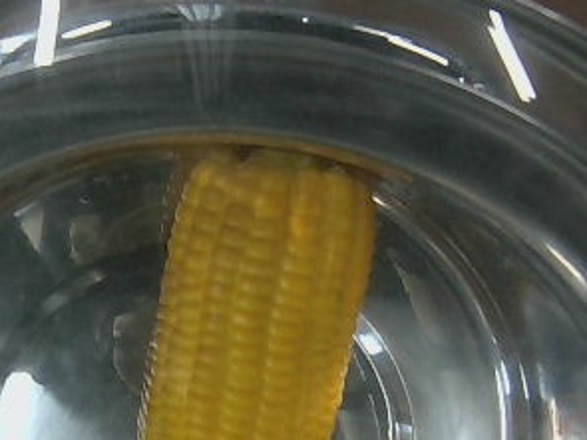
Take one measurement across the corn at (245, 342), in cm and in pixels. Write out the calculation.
Physical size ~ 4.7 cm
Endpoints: (158, 327), (346, 360)
Apparent size = sqrt((346 - 158)**2 + (360 - 327)**2) = 191 px
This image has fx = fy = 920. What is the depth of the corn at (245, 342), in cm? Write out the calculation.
Depth = focal length * physical size / apparent size = 920 * 4.7 / 191 = 22.6 cm
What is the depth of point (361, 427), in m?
0.290
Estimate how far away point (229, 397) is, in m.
0.222
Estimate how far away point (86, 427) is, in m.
0.288
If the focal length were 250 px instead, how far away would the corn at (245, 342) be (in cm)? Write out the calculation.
Depth = focal length * physical size / apparent size = 250 * 4.7 / 191 = 6.2 cm
